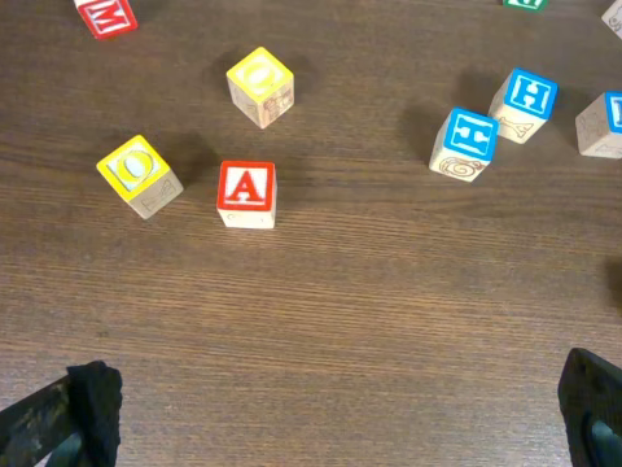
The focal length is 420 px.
What's the grasp width for the block at pixel (135, 169)? (Unit: m)
0.042

How far off is the block at pixel (135, 169) from whoever took this picture? (Unit: m)
0.235

